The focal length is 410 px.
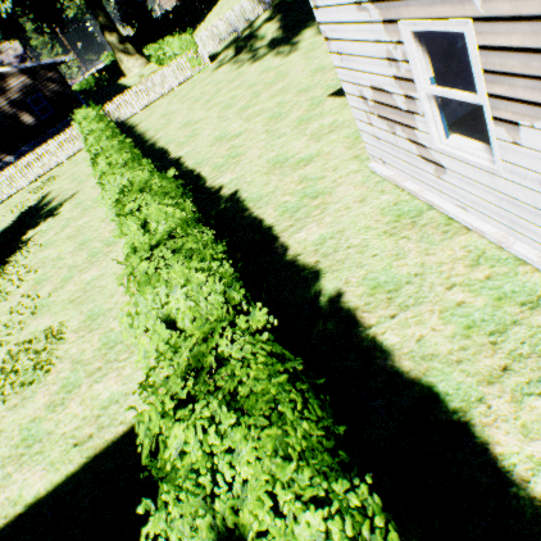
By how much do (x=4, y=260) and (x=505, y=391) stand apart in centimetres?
1453

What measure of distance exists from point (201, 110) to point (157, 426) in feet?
50.5

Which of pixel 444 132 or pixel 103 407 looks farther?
pixel 103 407

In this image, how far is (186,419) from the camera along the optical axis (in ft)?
10.1

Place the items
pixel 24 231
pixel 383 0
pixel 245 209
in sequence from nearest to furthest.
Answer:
pixel 383 0, pixel 245 209, pixel 24 231

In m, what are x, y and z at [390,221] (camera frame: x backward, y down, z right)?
(-6.19, -0.77, 1.75)

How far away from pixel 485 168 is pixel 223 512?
3.99 meters

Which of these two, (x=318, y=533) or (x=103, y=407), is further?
(x=103, y=407)

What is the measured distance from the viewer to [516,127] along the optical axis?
3648mm

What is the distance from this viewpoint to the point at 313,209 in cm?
730

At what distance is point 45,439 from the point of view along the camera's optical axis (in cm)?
612

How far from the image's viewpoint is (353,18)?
485 cm

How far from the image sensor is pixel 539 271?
4.61m

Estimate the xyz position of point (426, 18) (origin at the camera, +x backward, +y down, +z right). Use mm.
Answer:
(-3731, -2377, 1455)

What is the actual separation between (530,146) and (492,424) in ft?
7.85

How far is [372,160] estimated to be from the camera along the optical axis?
23.7 feet

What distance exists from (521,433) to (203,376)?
2.61m

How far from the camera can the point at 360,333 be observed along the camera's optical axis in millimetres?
5027

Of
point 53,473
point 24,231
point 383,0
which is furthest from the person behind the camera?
point 24,231

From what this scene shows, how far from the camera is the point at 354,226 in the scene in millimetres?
6472

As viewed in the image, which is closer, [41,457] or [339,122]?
[41,457]

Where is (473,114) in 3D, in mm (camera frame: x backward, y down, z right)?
(-6999, -2674, 3416)

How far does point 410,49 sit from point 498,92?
114 cm
